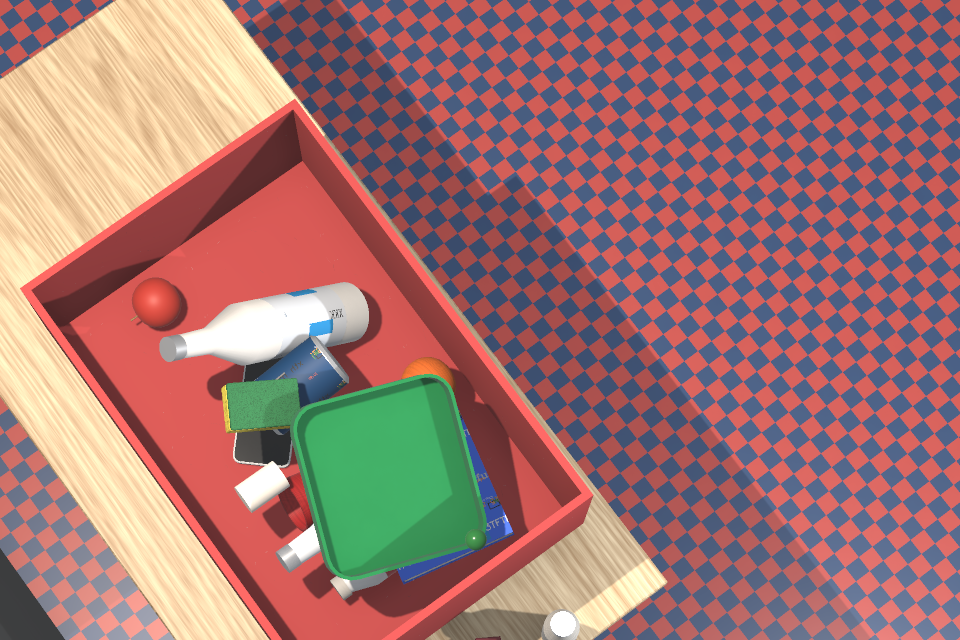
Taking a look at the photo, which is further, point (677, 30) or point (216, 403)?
point (677, 30)

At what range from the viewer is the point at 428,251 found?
167.31 inches

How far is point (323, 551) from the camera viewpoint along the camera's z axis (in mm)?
3048

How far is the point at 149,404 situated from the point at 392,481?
1.189ft

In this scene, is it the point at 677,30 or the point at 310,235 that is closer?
the point at 310,235

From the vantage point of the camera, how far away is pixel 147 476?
3.234 metres

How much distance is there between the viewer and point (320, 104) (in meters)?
4.304

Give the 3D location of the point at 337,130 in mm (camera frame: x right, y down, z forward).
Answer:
(-237, -315, 4295)

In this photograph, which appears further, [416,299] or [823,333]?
[823,333]

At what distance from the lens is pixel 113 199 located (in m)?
3.315

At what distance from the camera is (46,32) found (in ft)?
14.193

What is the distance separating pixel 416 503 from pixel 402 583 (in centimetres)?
15.7

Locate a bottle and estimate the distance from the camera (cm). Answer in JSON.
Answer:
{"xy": [275, 325], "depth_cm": 311.1}

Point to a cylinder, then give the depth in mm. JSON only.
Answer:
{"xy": [262, 486], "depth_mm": 3085}

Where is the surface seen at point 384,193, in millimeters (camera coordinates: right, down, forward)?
(-158, -209, 4271)

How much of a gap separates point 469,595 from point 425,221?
50.35 inches

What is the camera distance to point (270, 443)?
127.35 inches

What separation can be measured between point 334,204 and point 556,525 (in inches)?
21.73

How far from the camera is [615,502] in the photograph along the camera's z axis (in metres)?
4.159
